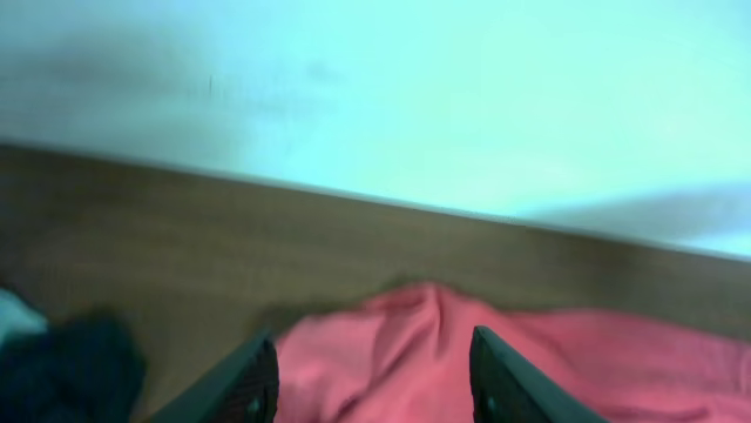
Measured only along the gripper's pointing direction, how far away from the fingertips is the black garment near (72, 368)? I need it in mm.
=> 156 mm
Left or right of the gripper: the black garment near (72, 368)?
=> left
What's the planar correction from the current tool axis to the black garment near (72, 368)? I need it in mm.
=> 257 mm to the left, 186 mm down
